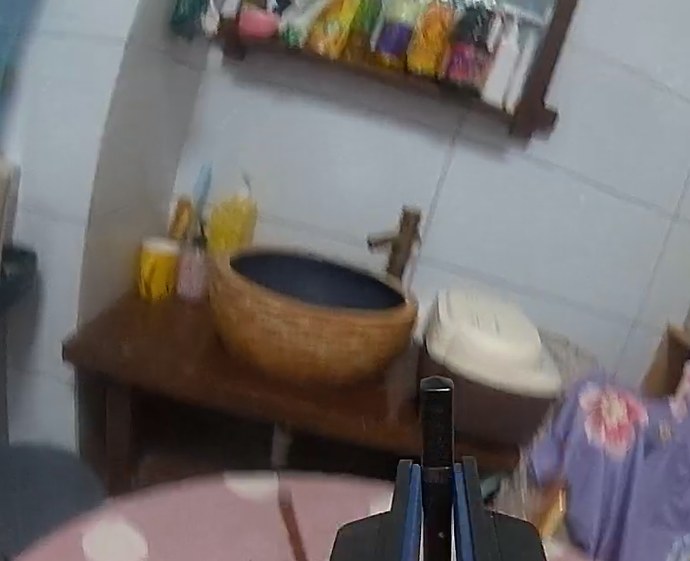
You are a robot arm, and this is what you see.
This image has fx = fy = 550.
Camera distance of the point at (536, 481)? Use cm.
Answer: Around 82.2 centimeters.
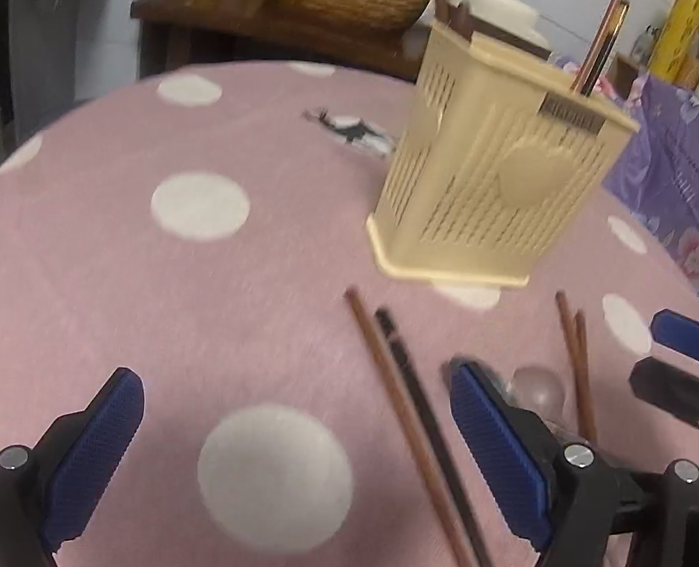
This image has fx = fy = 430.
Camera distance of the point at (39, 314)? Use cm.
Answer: Around 17.9 centimeters.
